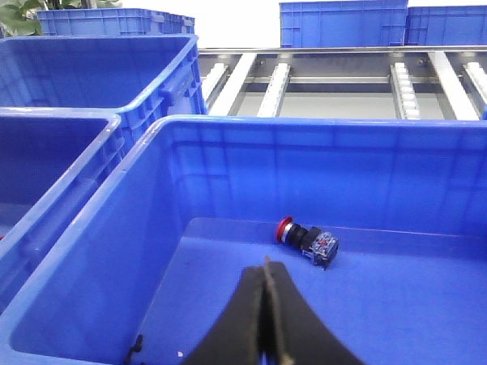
How far apart sideways are the gripper tips and the blue bin at x=416, y=292, and in what direction?
Answer:
right by 17.4 cm
